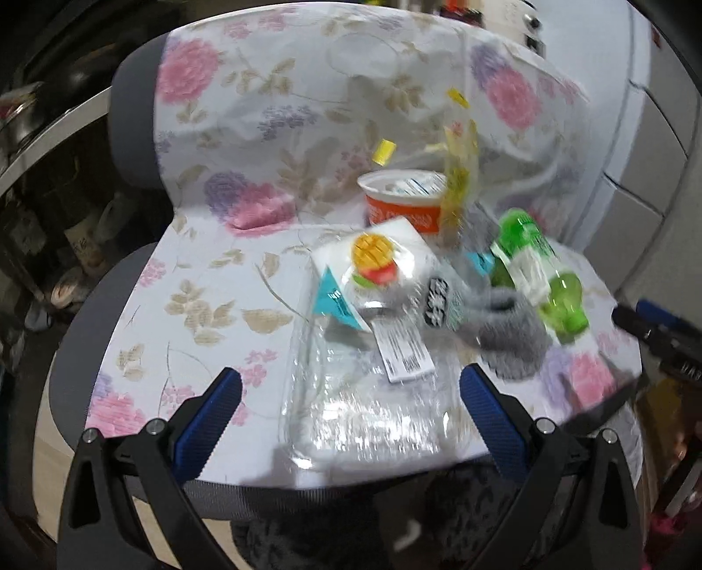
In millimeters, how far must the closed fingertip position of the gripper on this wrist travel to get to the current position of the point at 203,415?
74

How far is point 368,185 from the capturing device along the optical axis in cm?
32.0

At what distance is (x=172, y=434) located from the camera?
0.207 feet

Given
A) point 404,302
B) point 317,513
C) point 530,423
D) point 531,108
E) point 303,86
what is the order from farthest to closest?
point 531,108, point 303,86, point 404,302, point 317,513, point 530,423

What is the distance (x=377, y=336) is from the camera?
0.757 ft

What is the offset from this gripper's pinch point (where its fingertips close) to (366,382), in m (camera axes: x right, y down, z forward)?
(0.013, 0.034, 0.077)

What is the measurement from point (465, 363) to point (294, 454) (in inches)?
6.46

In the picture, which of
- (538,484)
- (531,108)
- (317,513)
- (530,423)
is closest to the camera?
(538,484)

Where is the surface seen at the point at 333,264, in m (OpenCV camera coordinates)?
(-0.015, -0.027, 0.232)

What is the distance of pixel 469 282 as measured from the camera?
0.733 feet

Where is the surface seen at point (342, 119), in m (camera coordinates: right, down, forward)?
(-0.011, -0.228, 0.296)

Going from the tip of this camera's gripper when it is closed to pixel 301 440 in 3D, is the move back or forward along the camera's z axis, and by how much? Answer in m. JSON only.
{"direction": "forward", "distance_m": 0.045}

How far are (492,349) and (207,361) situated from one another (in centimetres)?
26.3

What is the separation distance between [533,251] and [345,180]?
0.27 m

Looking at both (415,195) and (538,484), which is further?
(415,195)

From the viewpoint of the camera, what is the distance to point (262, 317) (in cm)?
25.8

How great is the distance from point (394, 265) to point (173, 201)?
373 millimetres

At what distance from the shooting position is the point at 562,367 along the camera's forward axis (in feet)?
0.73

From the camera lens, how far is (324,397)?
0.653 feet

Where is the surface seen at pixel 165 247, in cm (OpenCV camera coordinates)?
(-27.6, -7.1, 33.1)

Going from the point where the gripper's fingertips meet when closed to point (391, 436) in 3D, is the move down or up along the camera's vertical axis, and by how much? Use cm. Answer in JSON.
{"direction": "down", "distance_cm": 7.0}

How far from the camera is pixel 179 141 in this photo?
0.28m

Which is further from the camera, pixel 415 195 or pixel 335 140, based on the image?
pixel 335 140

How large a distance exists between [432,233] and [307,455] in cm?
26.4

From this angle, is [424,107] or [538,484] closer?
[538,484]

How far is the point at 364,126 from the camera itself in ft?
1.01

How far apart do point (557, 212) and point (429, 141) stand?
0.32 meters
